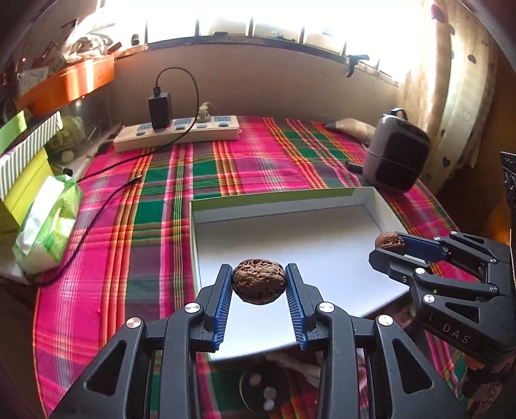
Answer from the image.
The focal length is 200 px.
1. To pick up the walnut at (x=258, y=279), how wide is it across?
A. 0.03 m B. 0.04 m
A
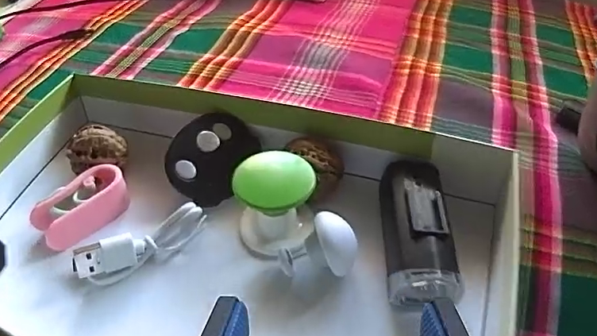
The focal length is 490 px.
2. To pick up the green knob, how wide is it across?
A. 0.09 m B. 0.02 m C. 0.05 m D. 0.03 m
D
